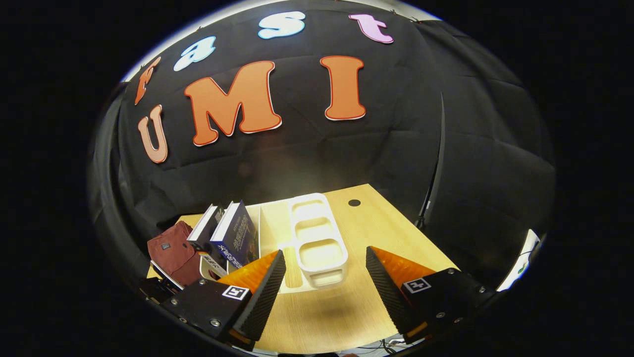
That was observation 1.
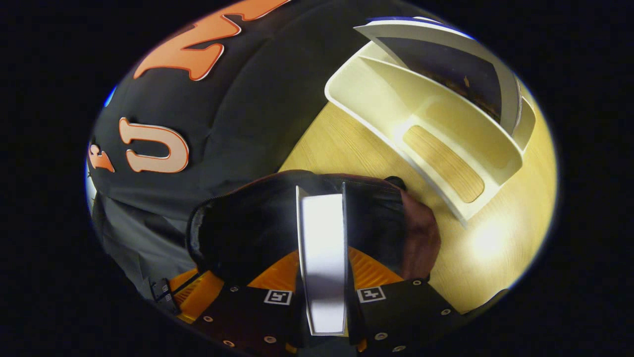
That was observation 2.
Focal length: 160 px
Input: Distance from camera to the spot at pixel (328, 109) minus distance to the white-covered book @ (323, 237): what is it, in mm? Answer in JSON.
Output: {"estimate_mm": 360}
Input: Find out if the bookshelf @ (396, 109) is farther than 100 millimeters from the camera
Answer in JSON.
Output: {"estimate": true}
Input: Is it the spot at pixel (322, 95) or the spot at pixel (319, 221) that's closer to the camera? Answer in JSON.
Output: {"estimate": "spot at pixel (319, 221)"}
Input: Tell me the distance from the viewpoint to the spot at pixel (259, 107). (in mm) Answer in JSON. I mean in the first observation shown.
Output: {"estimate_mm": 470}
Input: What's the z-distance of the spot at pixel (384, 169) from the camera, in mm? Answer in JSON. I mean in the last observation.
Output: {"estimate_mm": 301}
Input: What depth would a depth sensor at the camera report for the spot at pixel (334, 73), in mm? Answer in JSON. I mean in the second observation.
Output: {"estimate_mm": 374}
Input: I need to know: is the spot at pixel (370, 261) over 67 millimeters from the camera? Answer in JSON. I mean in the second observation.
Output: {"estimate": true}
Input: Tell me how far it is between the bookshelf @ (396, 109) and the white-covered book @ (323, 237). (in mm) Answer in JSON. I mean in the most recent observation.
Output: {"estimate_mm": 255}
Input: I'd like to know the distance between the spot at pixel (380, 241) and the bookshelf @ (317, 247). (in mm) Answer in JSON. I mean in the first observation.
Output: {"estimate_mm": 268}
